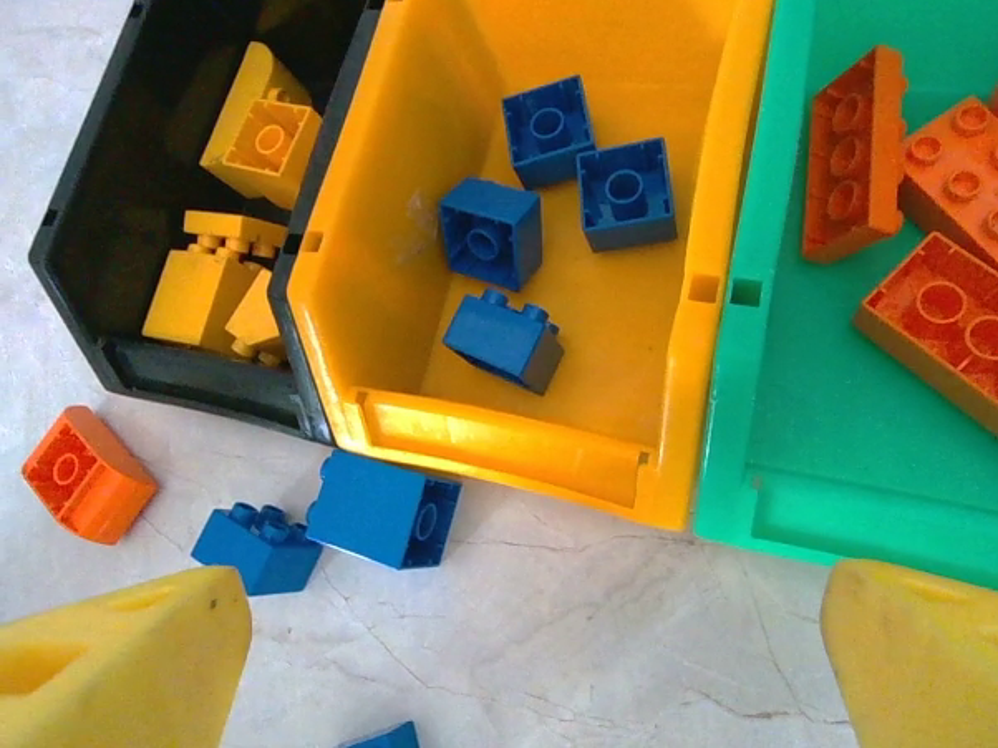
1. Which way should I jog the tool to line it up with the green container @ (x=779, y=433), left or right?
right
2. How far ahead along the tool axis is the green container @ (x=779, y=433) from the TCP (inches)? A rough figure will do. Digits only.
4
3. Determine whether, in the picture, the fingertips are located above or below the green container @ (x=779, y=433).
below
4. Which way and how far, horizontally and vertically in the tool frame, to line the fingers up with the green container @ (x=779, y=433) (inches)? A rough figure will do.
3 to the right and 2 down
